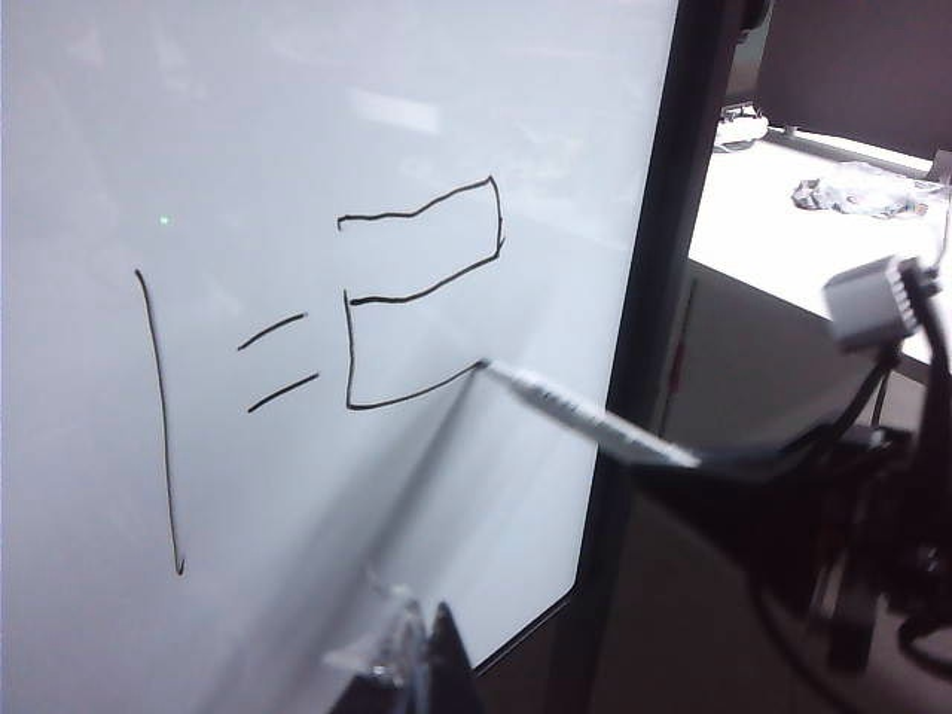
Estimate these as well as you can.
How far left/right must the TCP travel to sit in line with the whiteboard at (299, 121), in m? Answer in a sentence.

Centering the tool tip on the whiteboard at (299, 121) calls for a sideways translation of 0.053 m to the left.

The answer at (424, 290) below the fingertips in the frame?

No.

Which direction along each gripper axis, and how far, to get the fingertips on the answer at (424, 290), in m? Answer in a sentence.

You'd move 0.020 m to the left, 0.036 m down and 0.203 m forward.

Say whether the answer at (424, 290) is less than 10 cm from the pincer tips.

No

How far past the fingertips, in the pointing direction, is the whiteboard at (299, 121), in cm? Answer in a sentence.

In the gripper's forward direction, the gap from the tips to the whiteboard at (299, 121) measures 16.3 cm.

